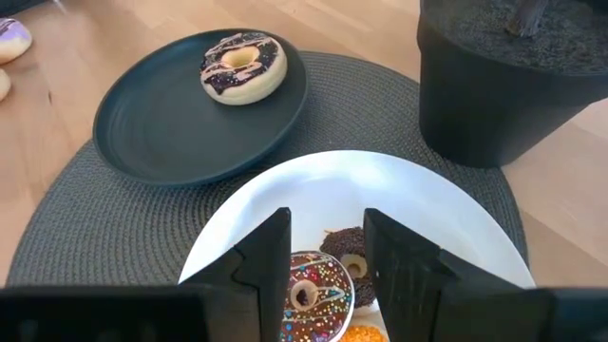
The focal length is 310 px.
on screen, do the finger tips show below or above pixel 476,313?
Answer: above
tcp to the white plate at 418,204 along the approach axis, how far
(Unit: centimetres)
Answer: approximately 9.3 cm
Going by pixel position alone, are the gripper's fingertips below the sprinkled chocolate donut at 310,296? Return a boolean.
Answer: false
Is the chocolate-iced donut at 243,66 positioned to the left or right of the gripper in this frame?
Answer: left
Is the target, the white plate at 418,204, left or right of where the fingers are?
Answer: right
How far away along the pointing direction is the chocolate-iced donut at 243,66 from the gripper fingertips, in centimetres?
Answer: approximately 19.9 cm
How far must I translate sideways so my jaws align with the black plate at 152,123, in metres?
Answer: left: 0.157 m
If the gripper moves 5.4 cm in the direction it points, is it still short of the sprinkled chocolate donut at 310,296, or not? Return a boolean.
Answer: false
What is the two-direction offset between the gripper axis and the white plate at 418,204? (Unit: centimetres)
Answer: right: 6.8 cm, then down: 4.0 cm
